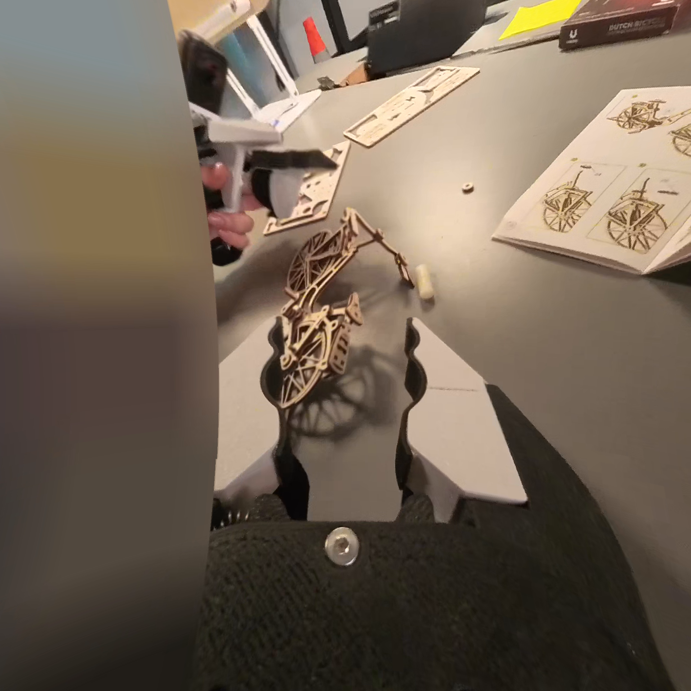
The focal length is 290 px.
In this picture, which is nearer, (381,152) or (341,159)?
(381,152)

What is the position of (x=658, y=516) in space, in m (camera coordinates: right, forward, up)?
(0.117, 0.108, -0.064)

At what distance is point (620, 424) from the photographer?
127 millimetres

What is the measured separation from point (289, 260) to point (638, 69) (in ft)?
1.133

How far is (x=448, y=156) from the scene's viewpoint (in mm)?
292

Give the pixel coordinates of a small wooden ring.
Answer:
(467, 186)

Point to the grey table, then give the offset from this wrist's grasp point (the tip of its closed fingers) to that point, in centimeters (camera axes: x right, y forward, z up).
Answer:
(523,374), offset (9.5, 0.1, -2.9)

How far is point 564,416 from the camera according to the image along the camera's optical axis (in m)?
0.137

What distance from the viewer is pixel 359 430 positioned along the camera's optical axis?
0.174m

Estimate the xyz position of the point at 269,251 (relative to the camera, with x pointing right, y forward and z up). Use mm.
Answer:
(-88, 335, 109)

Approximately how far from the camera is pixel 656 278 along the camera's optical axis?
15.3 cm

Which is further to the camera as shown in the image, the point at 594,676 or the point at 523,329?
the point at 523,329

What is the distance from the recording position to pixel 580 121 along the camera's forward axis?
0.241 m

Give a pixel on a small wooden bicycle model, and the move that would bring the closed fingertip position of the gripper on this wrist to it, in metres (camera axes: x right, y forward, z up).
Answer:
[317, 337], offset (-0.018, 0.039, -0.008)

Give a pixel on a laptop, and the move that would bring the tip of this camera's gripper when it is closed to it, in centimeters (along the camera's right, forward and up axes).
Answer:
(411,37), offset (11.9, 37.1, 54.3)

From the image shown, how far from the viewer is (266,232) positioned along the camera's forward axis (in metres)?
0.357

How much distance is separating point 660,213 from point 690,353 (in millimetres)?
90

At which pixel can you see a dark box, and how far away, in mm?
(617, 22), 270 mm

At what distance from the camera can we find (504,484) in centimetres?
6.4

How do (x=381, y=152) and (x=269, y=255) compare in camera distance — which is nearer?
(x=269, y=255)

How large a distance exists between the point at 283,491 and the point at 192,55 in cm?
37.0

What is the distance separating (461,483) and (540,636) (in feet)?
0.084

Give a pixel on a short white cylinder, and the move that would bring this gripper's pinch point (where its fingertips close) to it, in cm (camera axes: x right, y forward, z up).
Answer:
(424, 280), offset (5.6, 5.2, 3.2)
